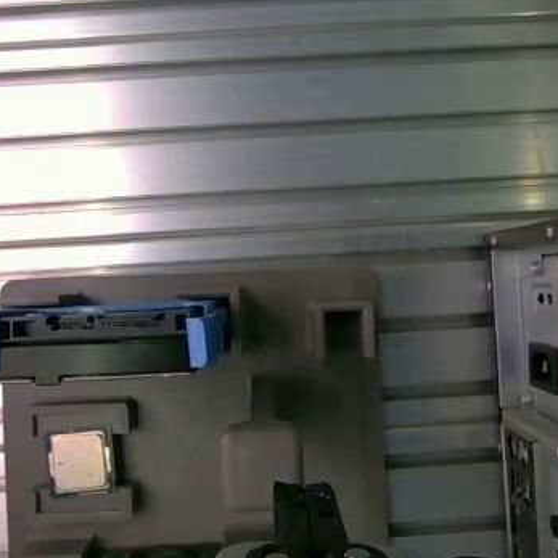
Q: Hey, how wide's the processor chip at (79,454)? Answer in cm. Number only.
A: 3.5
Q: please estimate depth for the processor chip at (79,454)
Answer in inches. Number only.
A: 13.8
